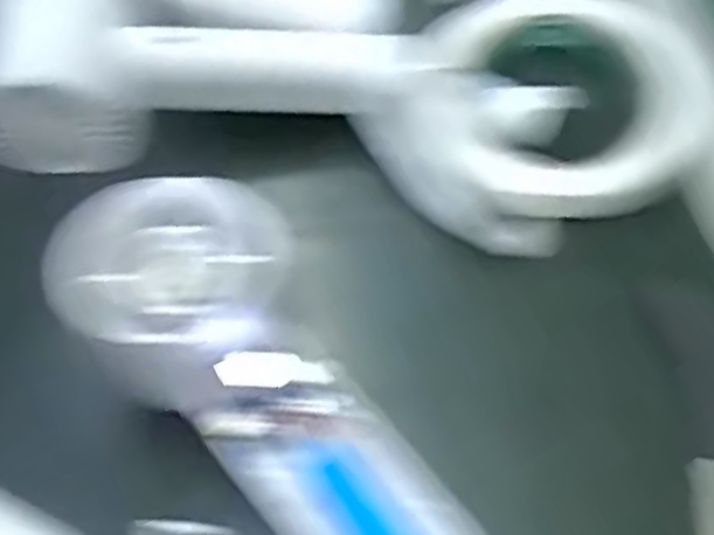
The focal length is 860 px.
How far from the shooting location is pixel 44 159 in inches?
13.06

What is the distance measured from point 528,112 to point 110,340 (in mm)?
177

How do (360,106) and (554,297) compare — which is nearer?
(554,297)

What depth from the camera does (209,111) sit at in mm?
338

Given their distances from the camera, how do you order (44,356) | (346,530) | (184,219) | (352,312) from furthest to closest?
(44,356) > (352,312) > (184,219) > (346,530)

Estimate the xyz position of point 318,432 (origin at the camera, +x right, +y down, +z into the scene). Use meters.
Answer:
(-0.011, 0.048, 0.249)

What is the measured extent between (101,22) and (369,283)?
5.43 inches

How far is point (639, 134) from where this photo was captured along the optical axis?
31.5cm

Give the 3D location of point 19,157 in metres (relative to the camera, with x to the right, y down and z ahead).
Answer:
(-0.128, -0.042, 0.330)

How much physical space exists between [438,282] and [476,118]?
66mm

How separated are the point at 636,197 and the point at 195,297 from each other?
0.164 metres

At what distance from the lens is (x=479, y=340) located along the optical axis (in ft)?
0.986

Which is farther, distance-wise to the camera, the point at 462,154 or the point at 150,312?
the point at 462,154

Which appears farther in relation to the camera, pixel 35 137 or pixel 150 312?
pixel 35 137

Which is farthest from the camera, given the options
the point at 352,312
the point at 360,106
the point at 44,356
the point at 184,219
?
the point at 44,356

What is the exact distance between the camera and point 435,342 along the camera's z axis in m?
0.300

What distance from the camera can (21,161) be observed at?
33.2 cm

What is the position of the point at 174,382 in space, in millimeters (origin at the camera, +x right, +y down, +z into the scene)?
(-53, 34, 253)

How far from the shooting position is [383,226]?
12.45 inches

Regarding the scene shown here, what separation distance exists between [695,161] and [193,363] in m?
0.195

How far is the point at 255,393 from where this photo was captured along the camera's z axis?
25.3cm

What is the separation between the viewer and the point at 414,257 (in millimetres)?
310
